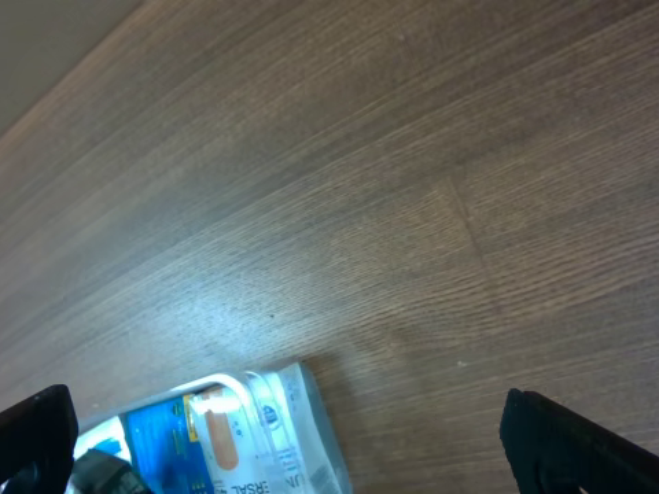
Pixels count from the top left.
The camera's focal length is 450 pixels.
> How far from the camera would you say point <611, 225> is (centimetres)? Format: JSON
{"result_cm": 25.9}
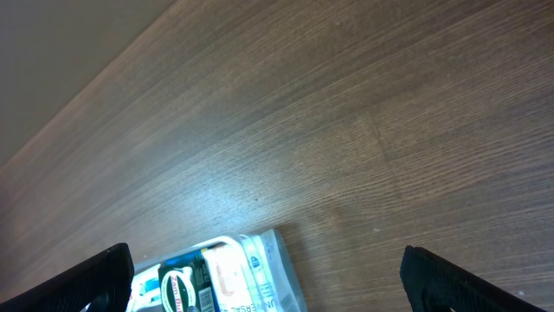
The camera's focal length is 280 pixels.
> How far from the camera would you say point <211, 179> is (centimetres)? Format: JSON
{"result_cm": 37.7}
